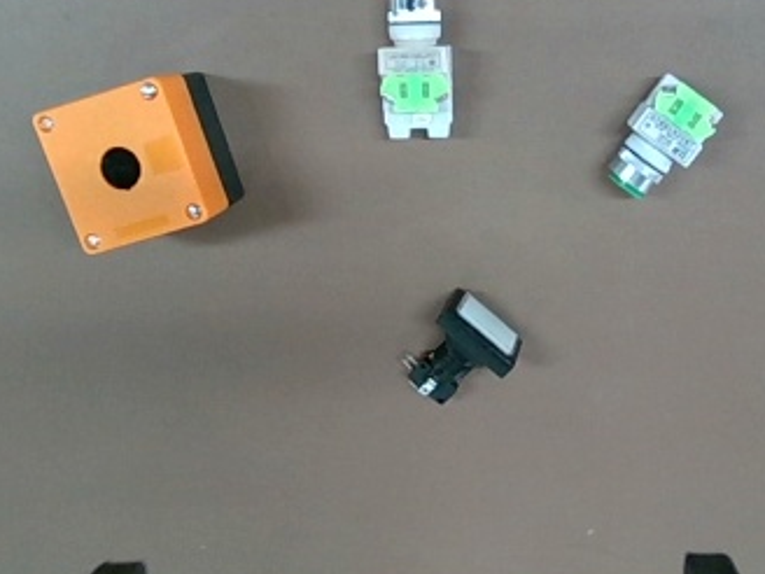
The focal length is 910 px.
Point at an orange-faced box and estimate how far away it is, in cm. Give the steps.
Location: (136, 155)
Opposite edges: (59, 188), (223, 133)
Apparent size = sqrt((223 - 59)**2 + (188 - 133)**2) = 173 px
Actual size ~ 8.8 cm
Depth = focal length * actual size / apparent size = 910 * 8.8 / 173 = 46.3 cm
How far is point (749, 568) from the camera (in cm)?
56.4
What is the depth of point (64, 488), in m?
0.574
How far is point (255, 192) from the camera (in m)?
0.521
